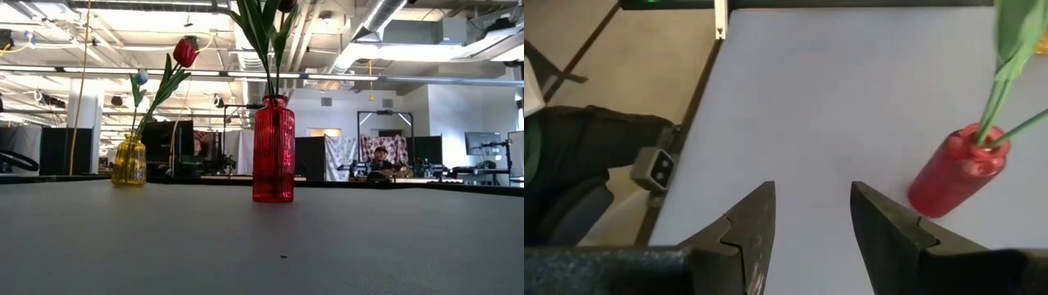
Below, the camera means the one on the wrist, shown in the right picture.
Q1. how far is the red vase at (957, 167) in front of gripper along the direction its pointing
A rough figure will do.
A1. Ignoring sideways offset, the red vase at (957, 167) is ahead of the fingertips along the tool axis by 0.11 metres.

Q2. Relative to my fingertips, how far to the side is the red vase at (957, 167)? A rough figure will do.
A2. The off-center distance of the red vase at (957, 167) from the gripper centerline is 0.14 metres right.

